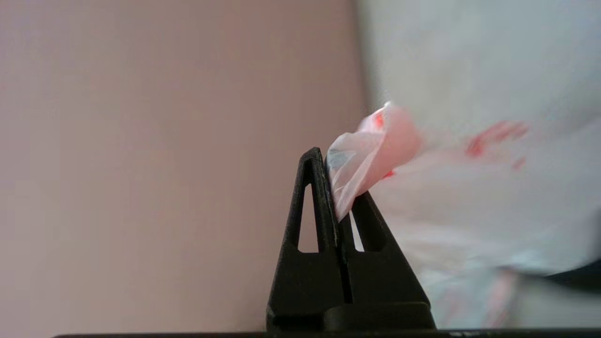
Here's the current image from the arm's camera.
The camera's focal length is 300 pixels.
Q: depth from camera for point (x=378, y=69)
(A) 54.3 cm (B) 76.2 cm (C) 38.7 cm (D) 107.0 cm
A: D
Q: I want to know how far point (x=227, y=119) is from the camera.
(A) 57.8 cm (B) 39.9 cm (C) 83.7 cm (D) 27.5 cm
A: C
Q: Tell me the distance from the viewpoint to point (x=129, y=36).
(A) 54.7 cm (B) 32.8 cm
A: A
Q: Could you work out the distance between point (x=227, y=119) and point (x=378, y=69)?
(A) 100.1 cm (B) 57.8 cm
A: B
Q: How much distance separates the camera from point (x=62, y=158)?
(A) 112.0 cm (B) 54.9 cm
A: B
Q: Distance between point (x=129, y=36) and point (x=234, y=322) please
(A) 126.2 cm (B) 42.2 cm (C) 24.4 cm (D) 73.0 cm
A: D
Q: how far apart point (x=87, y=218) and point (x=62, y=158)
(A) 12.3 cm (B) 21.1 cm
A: A
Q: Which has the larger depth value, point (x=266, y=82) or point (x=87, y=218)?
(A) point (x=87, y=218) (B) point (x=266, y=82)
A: B
